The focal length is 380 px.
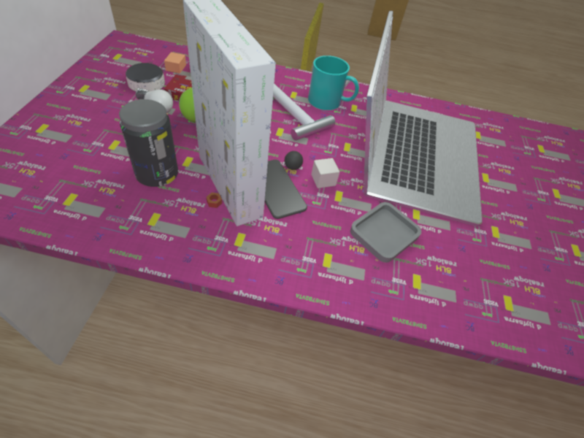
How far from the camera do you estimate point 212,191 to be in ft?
2.385

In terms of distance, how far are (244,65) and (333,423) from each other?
3.646 feet

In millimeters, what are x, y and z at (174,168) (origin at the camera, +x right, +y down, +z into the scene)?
(-223, -95, 712)

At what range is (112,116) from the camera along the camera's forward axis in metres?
0.833

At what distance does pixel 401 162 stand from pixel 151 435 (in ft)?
3.404

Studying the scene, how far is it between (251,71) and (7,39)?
2.018 ft

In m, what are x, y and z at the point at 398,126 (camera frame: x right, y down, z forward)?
(0.256, -0.222, 0.906)

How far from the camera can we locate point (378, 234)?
701mm

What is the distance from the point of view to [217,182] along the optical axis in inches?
28.06

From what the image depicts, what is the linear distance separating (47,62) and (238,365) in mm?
1007

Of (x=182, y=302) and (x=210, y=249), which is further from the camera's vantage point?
(x=182, y=302)

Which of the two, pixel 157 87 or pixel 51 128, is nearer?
pixel 51 128

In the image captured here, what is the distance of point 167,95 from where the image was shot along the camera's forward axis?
828mm

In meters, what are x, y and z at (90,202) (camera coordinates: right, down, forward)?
(-0.362, -0.030, 0.678)

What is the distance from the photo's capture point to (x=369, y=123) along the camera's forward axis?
635 millimetres

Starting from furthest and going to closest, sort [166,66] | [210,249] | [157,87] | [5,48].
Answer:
[166,66]
[157,87]
[5,48]
[210,249]

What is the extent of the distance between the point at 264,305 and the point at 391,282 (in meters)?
0.219

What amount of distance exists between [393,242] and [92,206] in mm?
548

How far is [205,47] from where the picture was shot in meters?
0.523

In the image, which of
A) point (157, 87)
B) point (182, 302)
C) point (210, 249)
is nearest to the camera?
point (210, 249)

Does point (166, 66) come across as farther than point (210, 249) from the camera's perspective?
Yes

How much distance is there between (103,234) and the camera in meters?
0.639

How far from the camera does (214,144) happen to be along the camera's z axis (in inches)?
25.38
